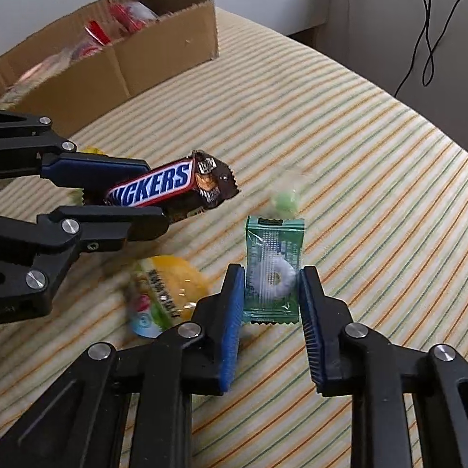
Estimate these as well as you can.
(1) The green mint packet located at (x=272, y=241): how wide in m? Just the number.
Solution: 0.021
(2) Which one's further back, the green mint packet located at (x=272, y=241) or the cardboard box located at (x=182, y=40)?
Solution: cardboard box
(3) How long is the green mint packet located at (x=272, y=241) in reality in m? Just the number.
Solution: 0.044
